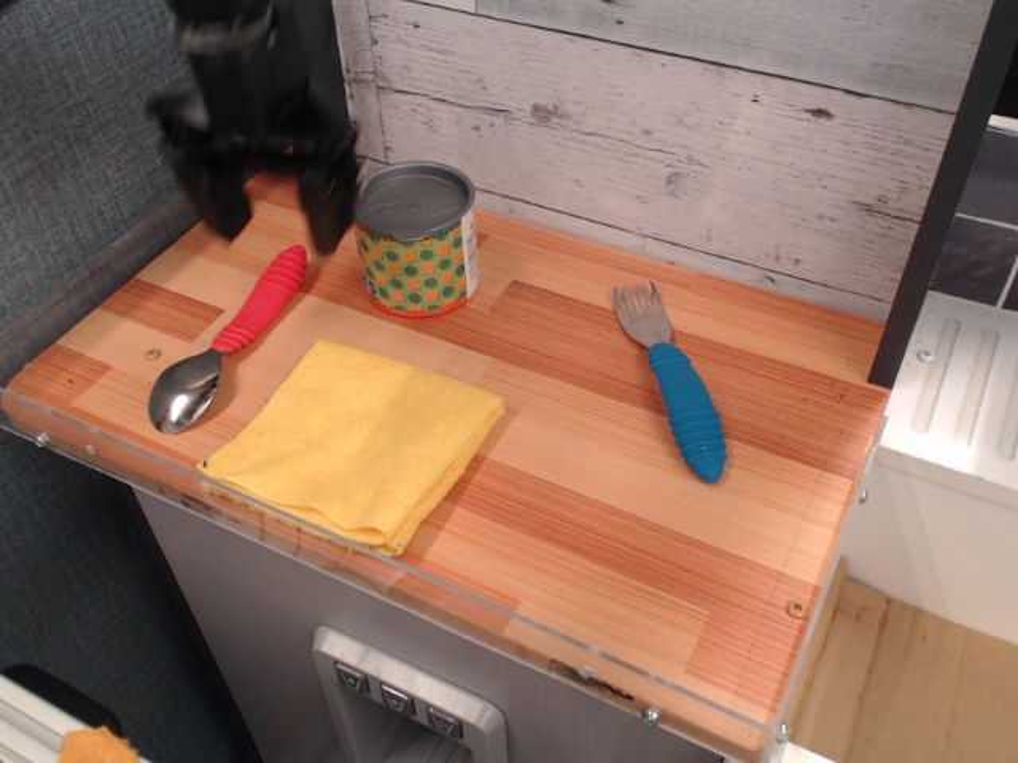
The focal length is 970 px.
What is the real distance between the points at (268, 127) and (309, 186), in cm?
3.0
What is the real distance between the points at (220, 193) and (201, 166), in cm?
2.1
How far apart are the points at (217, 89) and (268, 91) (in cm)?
2.1
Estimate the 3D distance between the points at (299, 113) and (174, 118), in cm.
5.6
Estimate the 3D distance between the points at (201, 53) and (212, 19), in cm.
1.4
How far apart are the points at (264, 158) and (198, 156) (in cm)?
3.1
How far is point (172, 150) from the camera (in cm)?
43.7
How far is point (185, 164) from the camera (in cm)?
43.7
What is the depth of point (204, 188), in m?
0.445
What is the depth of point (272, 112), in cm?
41.5
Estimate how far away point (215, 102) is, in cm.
40.9
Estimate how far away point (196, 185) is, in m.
0.445
